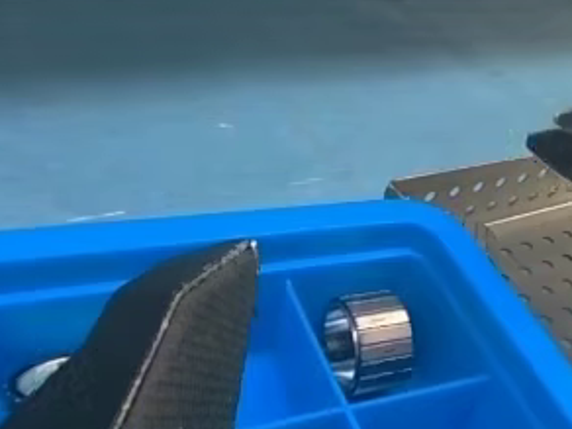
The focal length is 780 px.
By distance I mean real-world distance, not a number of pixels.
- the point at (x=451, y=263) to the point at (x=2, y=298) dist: 13.8 centimeters
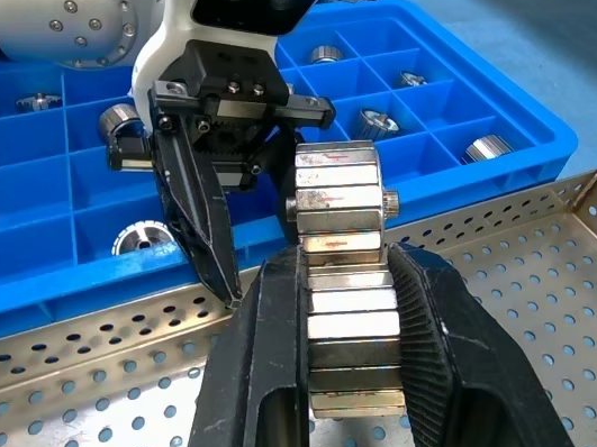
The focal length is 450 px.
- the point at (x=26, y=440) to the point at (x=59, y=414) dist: 1.5 centimeters
